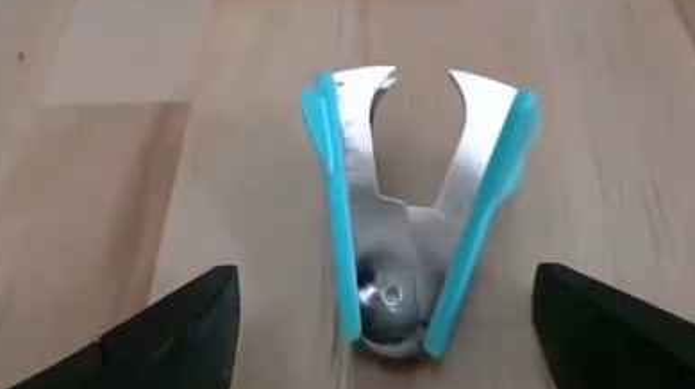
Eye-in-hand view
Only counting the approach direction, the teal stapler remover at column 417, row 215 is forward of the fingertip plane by 0.8 centimetres.
